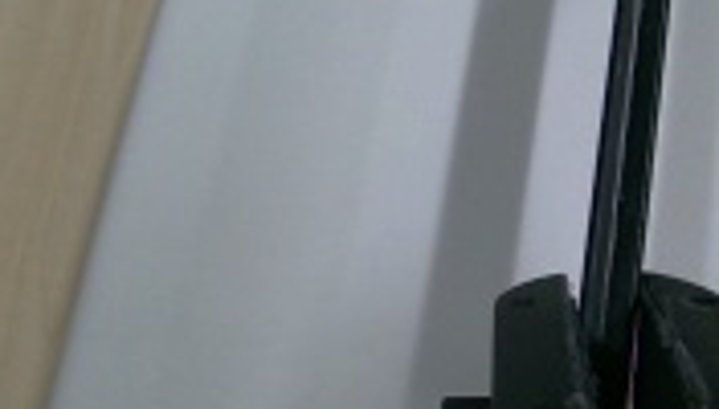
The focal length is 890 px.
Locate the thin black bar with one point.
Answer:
(631, 132)

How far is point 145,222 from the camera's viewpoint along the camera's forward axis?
0.16 m

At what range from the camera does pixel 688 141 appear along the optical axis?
151mm

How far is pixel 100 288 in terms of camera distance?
0.519 ft

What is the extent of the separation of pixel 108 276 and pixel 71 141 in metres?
0.18

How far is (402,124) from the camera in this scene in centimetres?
16.3

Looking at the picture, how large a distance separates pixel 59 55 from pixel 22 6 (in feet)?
0.08

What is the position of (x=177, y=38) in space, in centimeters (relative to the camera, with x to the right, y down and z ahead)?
(-3.1, -2.9, 17.1)

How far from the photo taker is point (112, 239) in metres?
0.16

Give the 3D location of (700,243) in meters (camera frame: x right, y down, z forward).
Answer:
(0.057, 0.006, 0.141)

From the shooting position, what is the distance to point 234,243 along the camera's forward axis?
161mm

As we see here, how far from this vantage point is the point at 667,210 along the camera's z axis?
0.14 m

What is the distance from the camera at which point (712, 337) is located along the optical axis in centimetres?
8.9
